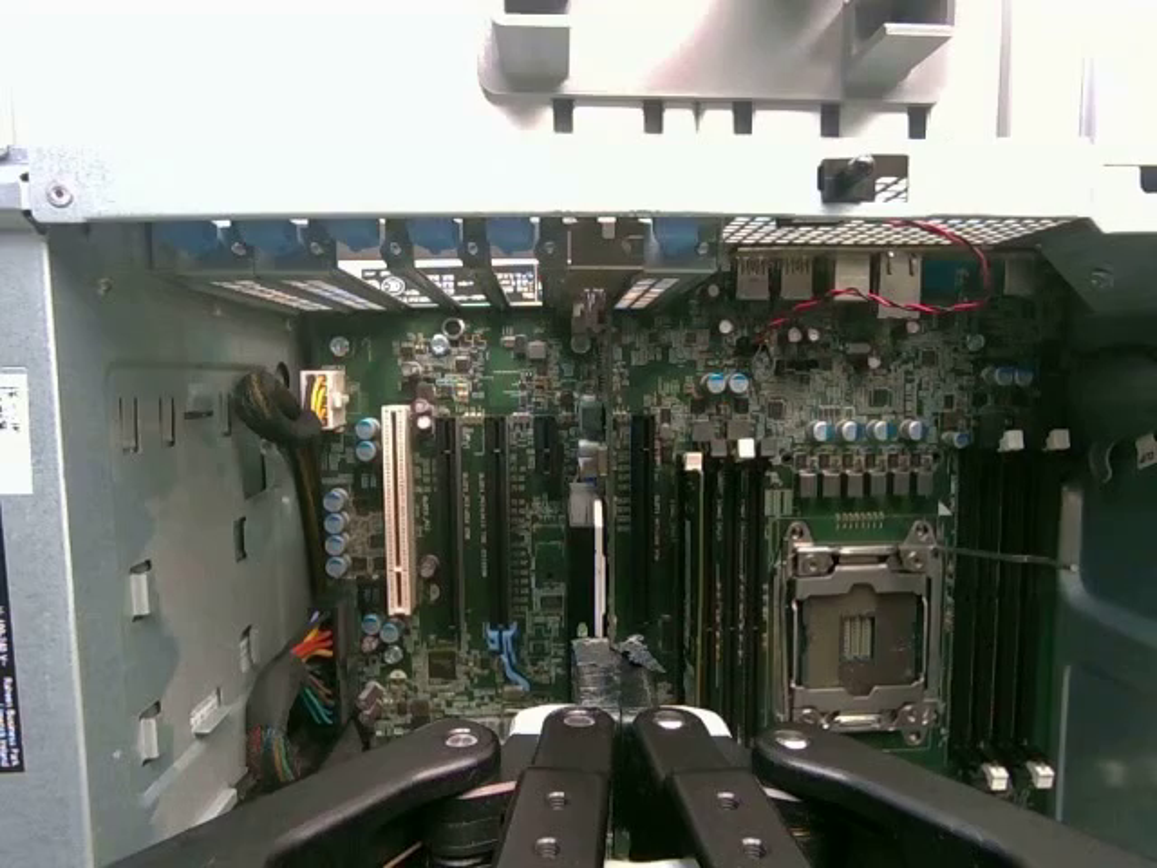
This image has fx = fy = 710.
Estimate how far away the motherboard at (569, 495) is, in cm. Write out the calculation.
Real size ≈ 27.6 cm
Edge pixels: (324, 483), (959, 516)
Size in pixels = √((959 − 324)² + (516 − 483)²) = 636 px
Distance from the camera = focal length × real size / size in pixels = 710 × 27.6 / 636 = 30.8 cm
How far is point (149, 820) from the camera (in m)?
0.18
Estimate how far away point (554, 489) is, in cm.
30.4
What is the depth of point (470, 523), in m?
0.30
